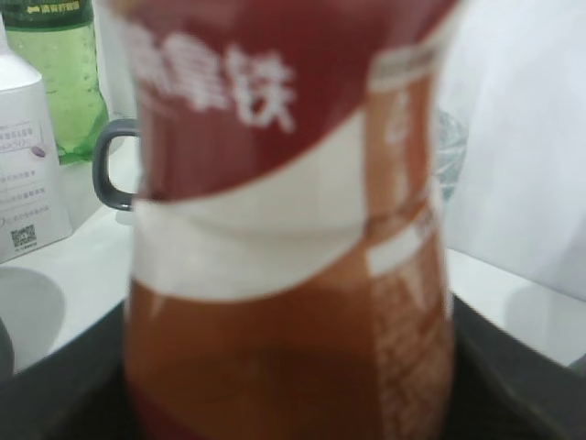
Please tell me the depth of the point at (474,86) as seen from the camera. Give it in m. Leave out the unit. Answer: 0.247
Please tell me the depth of the point at (504,418) as seen from the camera. Give it in m. Leave out the unit. Answer: 0.065
Please tell me the depth of the point at (482,130) as seen from the camera. Give it in m. Leave out the unit. Answer: 0.254
Please tell me the depth of the point at (122,417) as seen from the camera. Give it in m. Leave out the unit. Answer: 0.076
Please tell me the depth of the point at (11,247) as seen from the camera. Give it in m. Leave out the unit. Answer: 0.243
Please tell me the depth of the point at (548,69) as seen from the camera. Give it in m. Leave out the unit. Answer: 0.228
Could you estimate how far the point at (539,62) is from the camera (m)? Leave out the unit. Answer: 0.229
Give the 3D distance separating the point at (482,130) and the point at (504,418). Give it in m. Leave out the unit. Answer: 0.215
